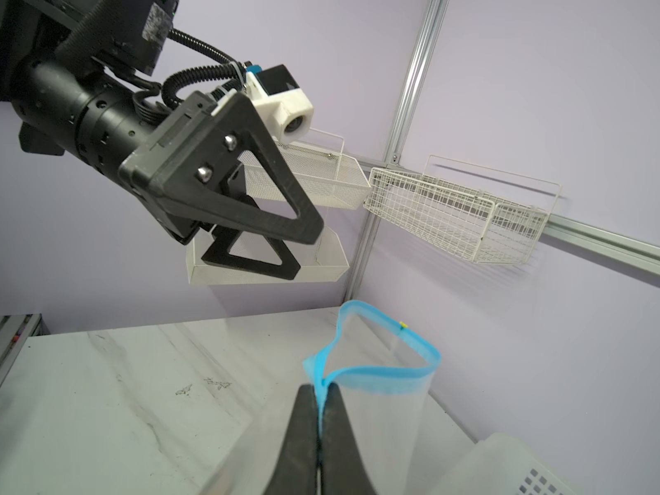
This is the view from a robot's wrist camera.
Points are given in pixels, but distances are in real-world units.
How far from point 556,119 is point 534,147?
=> Roughly 4.6cm
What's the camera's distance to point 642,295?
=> Roughly 38.7cm
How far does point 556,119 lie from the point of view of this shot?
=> Roughly 46.0cm
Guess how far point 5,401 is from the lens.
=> Roughly 36.8cm
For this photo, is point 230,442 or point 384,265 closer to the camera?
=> Point 230,442
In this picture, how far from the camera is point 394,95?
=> Roughly 69.9cm
